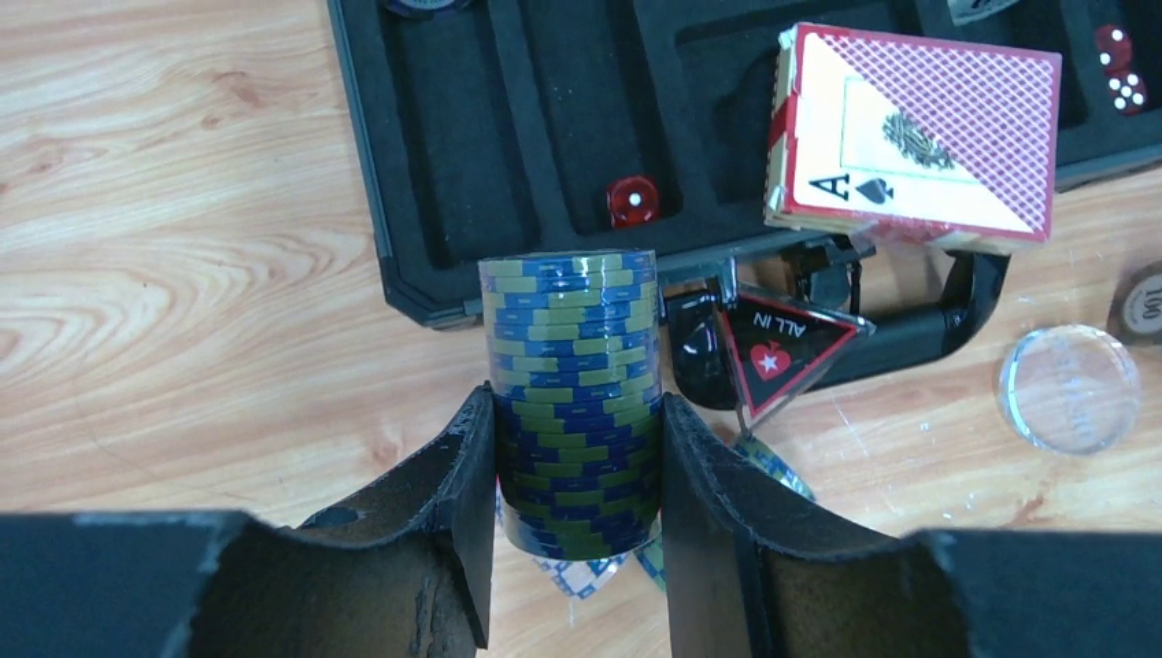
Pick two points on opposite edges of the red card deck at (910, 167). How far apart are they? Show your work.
True size ≈ 6.8 cm
Opposite edges: (902, 240), (926, 39)
Apparent size = √((926 − 902)² + (240 − 39)²) = 202 px
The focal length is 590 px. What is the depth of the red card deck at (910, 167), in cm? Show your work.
Distance from the camera = focal length × true size ÷ apparent size = 590 × 6.8 ÷ 202 = 19.9 cm
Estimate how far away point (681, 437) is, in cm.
11.1
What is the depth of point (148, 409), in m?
0.254
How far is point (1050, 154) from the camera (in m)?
0.193
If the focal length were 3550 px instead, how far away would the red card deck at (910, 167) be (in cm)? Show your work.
Distance from the camera = focal length × true size ÷ apparent size = 3550 × 6.8 ÷ 202 = 119.5 cm
